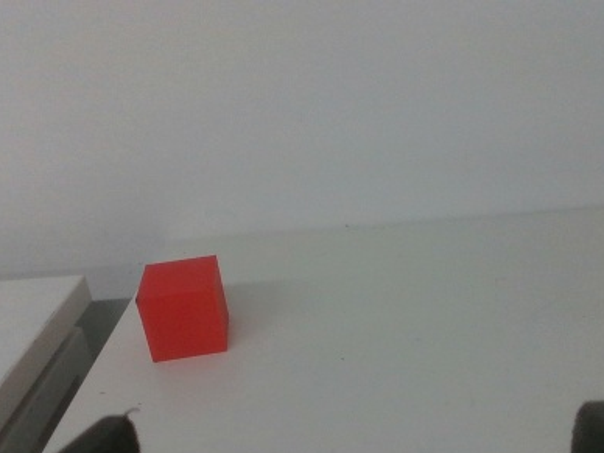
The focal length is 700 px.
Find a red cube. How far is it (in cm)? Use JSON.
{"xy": [179, 298], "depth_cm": 46.0}
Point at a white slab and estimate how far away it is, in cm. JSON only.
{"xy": [352, 441], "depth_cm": 39.2}
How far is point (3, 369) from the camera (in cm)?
49.3
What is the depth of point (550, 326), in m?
0.470
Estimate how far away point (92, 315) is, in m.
0.645
